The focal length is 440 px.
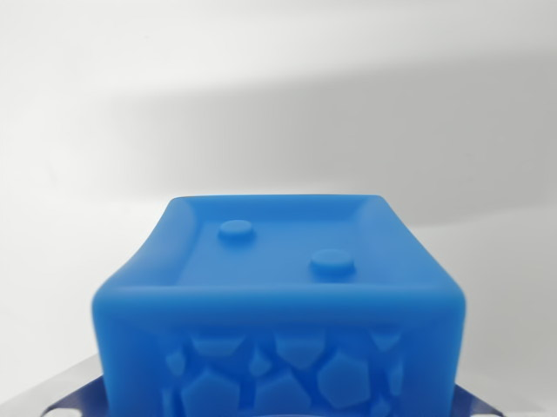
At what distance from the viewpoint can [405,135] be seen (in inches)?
7.48

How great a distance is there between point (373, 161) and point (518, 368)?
0.434 feet

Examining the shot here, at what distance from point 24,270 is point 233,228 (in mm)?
169

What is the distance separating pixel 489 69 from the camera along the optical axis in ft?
0.597

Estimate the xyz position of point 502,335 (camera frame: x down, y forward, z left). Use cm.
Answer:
(6.2, 21.9, -10.7)

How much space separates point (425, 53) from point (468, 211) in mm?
72

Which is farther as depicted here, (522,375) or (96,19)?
(522,375)

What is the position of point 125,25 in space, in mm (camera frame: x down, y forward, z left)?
(-74, 179, 64)

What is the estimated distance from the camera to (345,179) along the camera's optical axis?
0.196 m

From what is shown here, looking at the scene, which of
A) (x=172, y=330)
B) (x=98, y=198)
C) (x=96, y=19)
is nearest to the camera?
(x=172, y=330)

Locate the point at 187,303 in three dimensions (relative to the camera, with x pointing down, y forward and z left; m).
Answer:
(0.014, 0.067, 0.015)

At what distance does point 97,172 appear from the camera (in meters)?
0.196

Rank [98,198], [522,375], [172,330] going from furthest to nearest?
[522,375] → [98,198] → [172,330]

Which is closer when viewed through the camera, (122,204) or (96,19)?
(96,19)

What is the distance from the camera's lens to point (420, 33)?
17.8 cm

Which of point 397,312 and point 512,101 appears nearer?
point 397,312

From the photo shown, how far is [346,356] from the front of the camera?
7.0 cm

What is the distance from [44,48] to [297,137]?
0.359ft

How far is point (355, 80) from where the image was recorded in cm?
18.4

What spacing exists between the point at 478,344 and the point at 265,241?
0.176 meters

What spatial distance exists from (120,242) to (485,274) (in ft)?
0.564

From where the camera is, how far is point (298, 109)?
0.187 metres

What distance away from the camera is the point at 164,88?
186 mm
